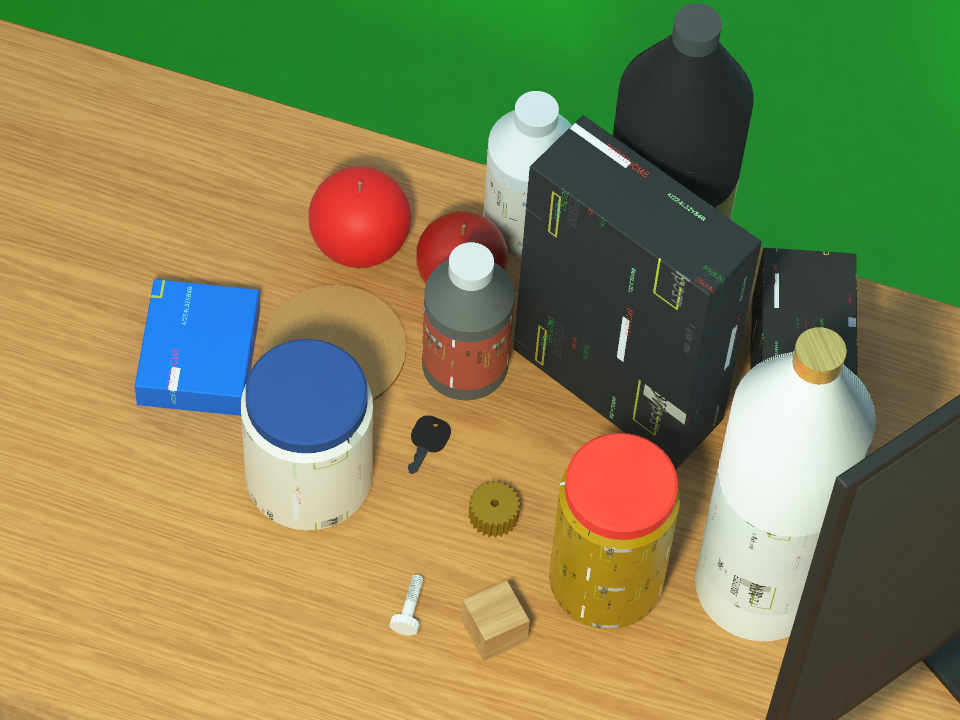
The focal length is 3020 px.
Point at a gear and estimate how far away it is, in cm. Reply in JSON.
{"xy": [494, 509], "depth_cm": 204.1}
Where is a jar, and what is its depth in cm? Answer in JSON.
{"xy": [614, 530], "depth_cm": 189.6}
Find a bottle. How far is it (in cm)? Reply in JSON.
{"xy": [779, 483], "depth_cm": 183.0}
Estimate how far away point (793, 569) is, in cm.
192.6
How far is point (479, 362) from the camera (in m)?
2.06
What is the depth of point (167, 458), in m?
2.07
